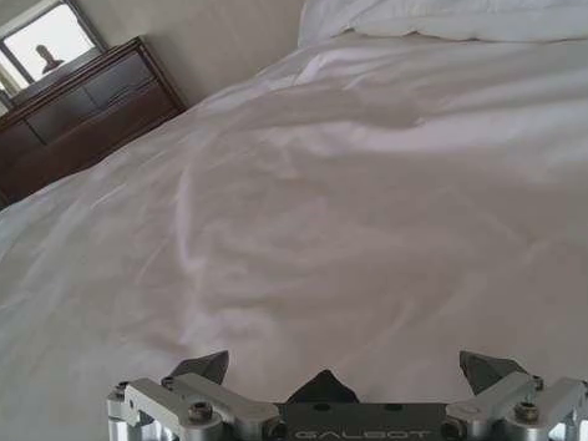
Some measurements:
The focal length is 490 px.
**How far back from the lens is the surface at (346, 84)?**
Its depth is about 77.5 cm.

**Give the depth of the surface at (451, 345) relative to the camera.**
Its depth is about 25.1 cm.

**So how far away from us is the surface at (262, 424) in this picture?**
Around 12.3 cm.

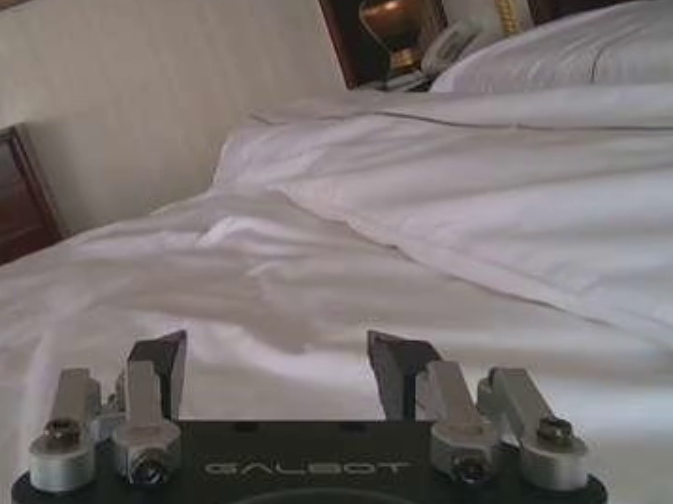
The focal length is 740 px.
**How far back from the lens is the surface at (23, 96)?**
Its depth is about 323.2 cm.

**Give the depth of the surface at (292, 187) relative to the camera.**
Its depth is about 113.7 cm.

**So how far away from us is the surface at (162, 226) in this picture?**
Around 142.2 cm.

